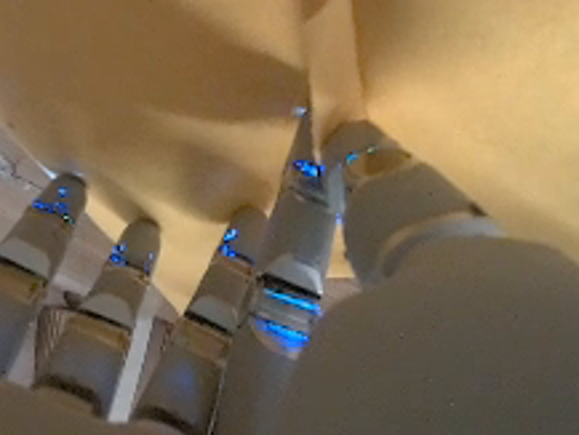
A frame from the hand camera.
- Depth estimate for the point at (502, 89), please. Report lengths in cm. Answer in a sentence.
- The camera is separated from the point at (502, 89) by 13.4 cm.
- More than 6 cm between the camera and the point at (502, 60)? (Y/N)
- Y
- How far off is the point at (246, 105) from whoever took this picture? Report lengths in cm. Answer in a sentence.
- The range from the camera to the point at (246, 105) is 14.3 cm.
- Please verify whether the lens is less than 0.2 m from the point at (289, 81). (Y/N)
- Y
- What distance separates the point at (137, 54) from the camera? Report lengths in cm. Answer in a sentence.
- Looking through the camera, the point at (137, 54) is about 13.6 cm away.
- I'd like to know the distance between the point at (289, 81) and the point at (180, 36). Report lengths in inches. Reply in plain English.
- Straight-line distance, the point at (289, 81) to the point at (180, 36): 1.0 in.
